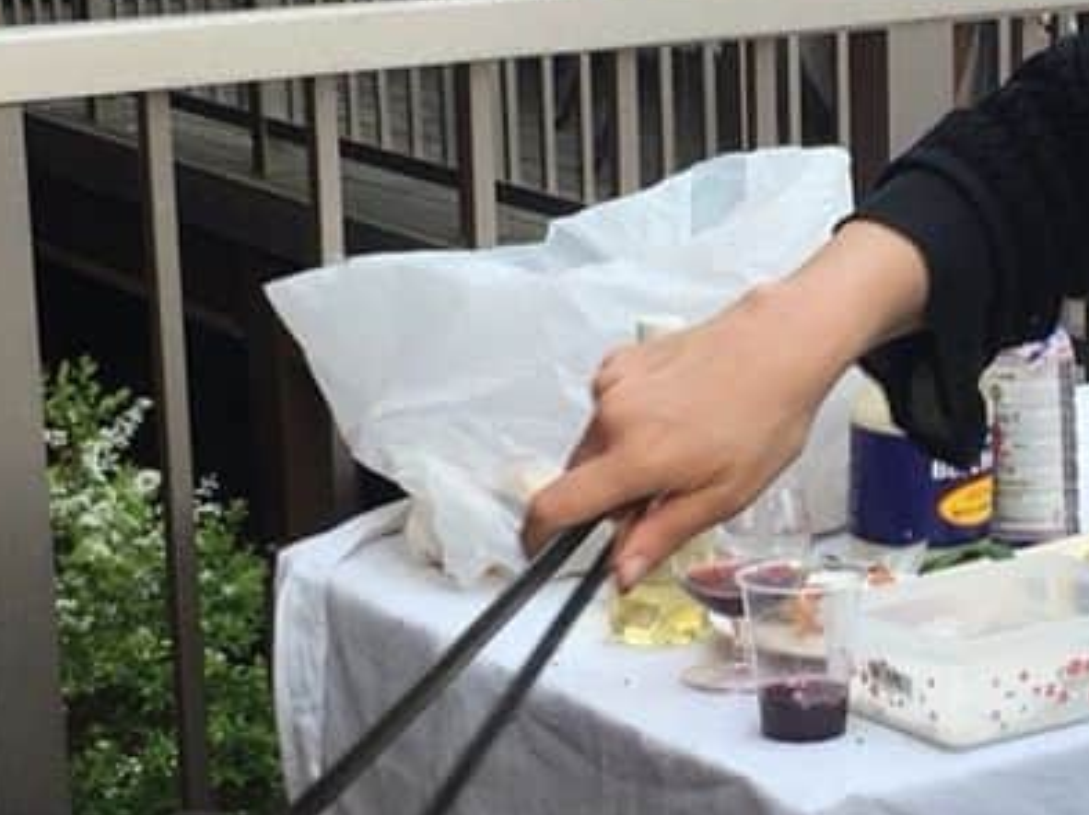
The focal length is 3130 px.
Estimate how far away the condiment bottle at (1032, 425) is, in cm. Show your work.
Edges: (1029, 342), (1035, 546)
Physical size ≈ 23.5 cm
Size in pixels = sqrt((1035 - 1029)^2 + (546 - 342)^2) = 204 px
Distance = focal length * physical size / size in pixels = 3130 * 23.5 / 204 = 360.6 cm
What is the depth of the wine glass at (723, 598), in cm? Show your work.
Edges: (796, 469), (704, 690)
Physical size ≈ 25.9 cm
Size in pixels = sqrt((796 - 704)^2 + (690 - 469)^2) = 239 px
Distance = focal length * physical size / size in pixels = 3130 * 25.9 / 239 = 339.2 cm
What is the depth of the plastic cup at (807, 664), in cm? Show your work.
Edges: (799, 566), (799, 743)
Physical size ≈ 17.5 cm
Size in pixels = 743 - 566 = 177 px
Distance = focal length * physical size / size in pixels = 3130 * 17.5 / 177 = 309.5 cm
